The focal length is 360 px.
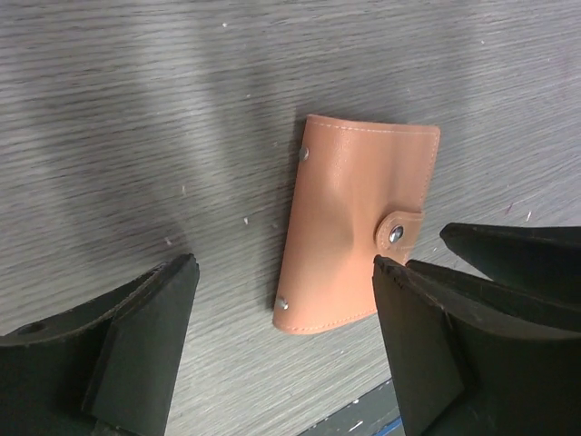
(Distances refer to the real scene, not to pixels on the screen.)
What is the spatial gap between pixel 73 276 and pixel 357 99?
0.140 meters

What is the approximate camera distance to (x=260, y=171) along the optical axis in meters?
0.155

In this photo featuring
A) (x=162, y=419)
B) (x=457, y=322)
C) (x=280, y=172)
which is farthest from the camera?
(x=280, y=172)

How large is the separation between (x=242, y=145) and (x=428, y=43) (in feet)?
0.350

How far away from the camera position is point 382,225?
0.168 m

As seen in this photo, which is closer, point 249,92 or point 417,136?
point 249,92

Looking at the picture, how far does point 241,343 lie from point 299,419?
0.091 meters

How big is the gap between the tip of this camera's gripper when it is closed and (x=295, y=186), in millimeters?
36

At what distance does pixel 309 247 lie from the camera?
6.36 inches

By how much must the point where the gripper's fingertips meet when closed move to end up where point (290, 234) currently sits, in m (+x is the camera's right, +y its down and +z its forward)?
(0.003, -0.011, 0.015)

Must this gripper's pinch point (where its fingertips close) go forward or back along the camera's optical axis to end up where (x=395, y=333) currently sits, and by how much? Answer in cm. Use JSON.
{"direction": "back", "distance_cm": 3.1}

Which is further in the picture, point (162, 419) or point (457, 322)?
point (162, 419)

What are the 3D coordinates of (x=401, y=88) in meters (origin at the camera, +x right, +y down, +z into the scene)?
(0.055, -0.065, 0.175)

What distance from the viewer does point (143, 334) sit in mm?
95

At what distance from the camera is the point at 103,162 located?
0.124m

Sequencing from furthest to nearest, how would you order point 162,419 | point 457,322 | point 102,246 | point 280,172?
point 280,172, point 102,246, point 162,419, point 457,322

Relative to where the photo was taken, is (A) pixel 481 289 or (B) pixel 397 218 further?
(B) pixel 397 218

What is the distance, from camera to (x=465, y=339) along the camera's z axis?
0.073 m

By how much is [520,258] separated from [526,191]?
5.56 inches

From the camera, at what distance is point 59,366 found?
60 millimetres

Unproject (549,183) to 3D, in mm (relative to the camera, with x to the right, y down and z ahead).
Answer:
(210, -29, 287)

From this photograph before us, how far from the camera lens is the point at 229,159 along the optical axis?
14.6 centimetres

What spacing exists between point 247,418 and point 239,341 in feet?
0.200

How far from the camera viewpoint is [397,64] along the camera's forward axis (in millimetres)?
169

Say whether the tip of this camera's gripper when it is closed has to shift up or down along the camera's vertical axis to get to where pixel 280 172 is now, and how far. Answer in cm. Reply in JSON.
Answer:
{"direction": "up", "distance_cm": 4.0}

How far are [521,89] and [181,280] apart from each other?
0.761 ft

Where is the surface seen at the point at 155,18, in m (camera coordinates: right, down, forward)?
(-0.044, -0.066, 0.115)
